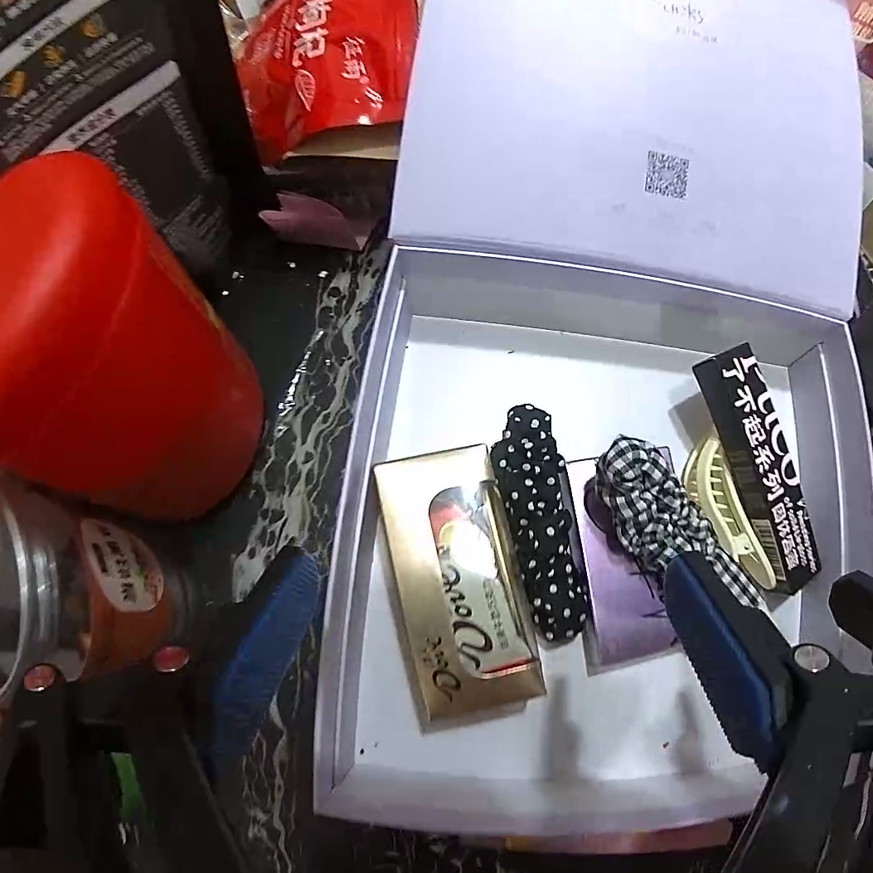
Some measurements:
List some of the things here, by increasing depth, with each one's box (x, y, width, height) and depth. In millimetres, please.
gold chocolate box: [374, 445, 172, 278], 167 mm
black white checkered scrunchie: [595, 435, 168, 172], 185 mm
purple box: [567, 458, 110, 209], 192 mm
black snack package: [693, 343, 127, 251], 197 mm
black polka dot scrunchie: [491, 405, 98, 238], 202 mm

